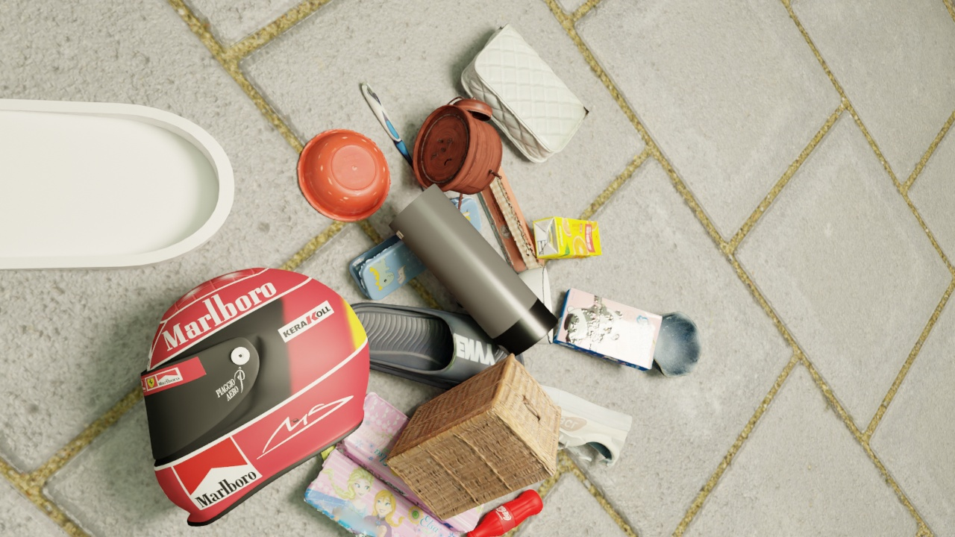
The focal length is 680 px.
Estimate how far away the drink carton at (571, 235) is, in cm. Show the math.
Edges: (534, 239), (600, 235)
Physical size parallel to the image plane ≈ 10.0 cm
Apparent size = √((600 - 534)² + (239 - 235)²) = 66 px
Depth = focal length · physical size / apparent size = 680 · 10.0 / 66 = 103.0 cm
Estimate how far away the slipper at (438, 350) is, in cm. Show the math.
Edges: (366, 335), (506, 355)
Physical size parallel to the image plane ≈ 18.8 cm
Apparent size = √((506 - 366)² + (355 - 335)²) = 141 px
Depth = focal length · physical size / apparent size = 680 · 18.8 / 141 = 90.7 cm
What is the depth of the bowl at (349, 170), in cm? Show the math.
Edges: (296, 175), (390, 175)
Physical size parallel to the image plane ≈ 12.6 cm
Apparent size = 390 - 296 = 94 px
Depth = focal length · physical size / apparent size = 680 · 12.6 / 94 = 91.1 cm
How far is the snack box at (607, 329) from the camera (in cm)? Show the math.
Edges: (560, 315), (656, 344)
Physical size parallel to the image plane ≈ 15.5 cm
Apparent size = √((656 - 560)² + (344 - 315)²) = 100 px
Depth = focal length · physical size / apparent size = 680 · 15.5 / 100 = 105.4 cm
